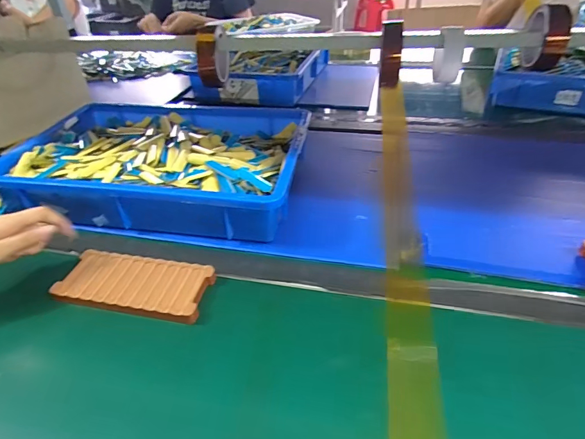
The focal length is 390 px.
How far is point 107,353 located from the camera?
1.244 feet

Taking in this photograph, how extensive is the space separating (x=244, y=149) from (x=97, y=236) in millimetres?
245

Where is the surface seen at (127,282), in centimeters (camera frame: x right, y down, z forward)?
(-19.1, 7.2, 43.6)

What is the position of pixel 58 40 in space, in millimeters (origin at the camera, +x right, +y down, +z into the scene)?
(-512, -392, 819)

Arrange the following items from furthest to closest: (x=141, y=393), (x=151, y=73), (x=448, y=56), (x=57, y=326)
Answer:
(x=151, y=73)
(x=448, y=56)
(x=57, y=326)
(x=141, y=393)

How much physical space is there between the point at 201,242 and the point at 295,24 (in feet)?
3.98

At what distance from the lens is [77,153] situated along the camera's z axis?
60.3 centimetres

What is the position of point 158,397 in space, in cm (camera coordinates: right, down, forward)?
(-12.1, 16.0, 34.0)

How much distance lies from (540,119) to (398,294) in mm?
812

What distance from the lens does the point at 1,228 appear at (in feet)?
1.33

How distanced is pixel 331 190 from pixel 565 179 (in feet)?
1.43

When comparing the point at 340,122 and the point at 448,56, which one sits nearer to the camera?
the point at 448,56

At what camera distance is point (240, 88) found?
0.92m

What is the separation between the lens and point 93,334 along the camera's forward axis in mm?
398

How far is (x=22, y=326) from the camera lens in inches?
16.39

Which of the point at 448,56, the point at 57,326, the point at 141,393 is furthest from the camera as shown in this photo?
the point at 448,56

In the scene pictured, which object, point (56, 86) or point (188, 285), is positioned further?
point (56, 86)

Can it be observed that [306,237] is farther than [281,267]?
Yes

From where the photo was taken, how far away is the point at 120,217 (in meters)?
0.52

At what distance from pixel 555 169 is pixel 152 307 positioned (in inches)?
29.50

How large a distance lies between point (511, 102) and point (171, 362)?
879mm

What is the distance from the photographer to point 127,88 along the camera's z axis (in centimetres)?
116.8

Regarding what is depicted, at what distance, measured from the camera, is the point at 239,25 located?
4.572ft
